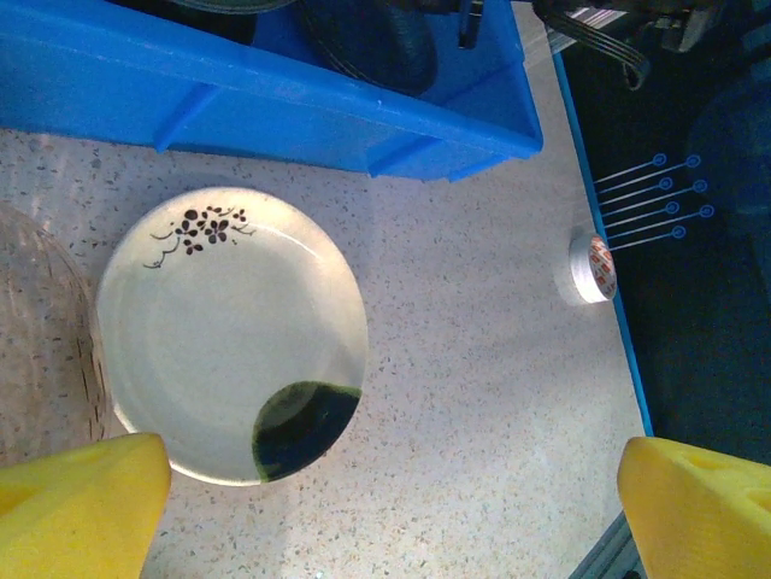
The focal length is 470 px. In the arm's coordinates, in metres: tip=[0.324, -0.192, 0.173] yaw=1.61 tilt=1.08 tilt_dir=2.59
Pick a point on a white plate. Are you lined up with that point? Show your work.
White plate: at (223, 314)
Going straight down, the gripper lands at: (122, 458)
Gap right in the picture: about 0.036 m
Gap up in the picture: about 0.072 m
Picture right, in the arm's axes = (cos(yaw), sin(yaw)) = (cos(1.61), sin(1.61)) = (-0.039, 0.999)
Picture up, in the arm's axes = (-sin(yaw), cos(yaw)) = (-0.999, -0.039)
Move = gap right * picture right + gap up * picture up = 0.036 * (-0.039, 0.999) + 0.072 * (-0.999, -0.039) = (-0.073, 0.033) m
Goal = tip + move = (0.324, -0.192) + (-0.073, 0.033) = (0.251, -0.159) m
Distance to move = sqrt((-0.073)^2 + 0.033^2) = 0.080 m
Lined up (within 0.02 m)? 0.080 >= 0.02, so no
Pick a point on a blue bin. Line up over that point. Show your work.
Blue bin: at (94, 69)
Going straight down, the gripper lands at: (122, 458)
Gap right in the picture: about -0.054 m
Gap up in the picture: about 0.125 m
Picture right, in the arm's axes = (cos(yaw), sin(yaw)) = (cos(1.61), sin(1.61)) = (-0.039, 0.999)
Picture up, in the arm's axes = (-sin(yaw), cos(yaw)) = (-0.999, -0.039)
Move = gap right * picture right + gap up * picture up = -0.054 * (-0.039, 0.999) + 0.125 * (-0.999, -0.039) = (-0.123, -0.059) m
Goal = tip + move = (0.324, -0.192) + (-0.123, -0.059) = (0.201, -0.251) m
Distance to move = sqrt((-0.123)^2 + (-0.059)^2) = 0.136 m
Lined up already (within 0.02 m)? 0.136 >= 0.02, so no
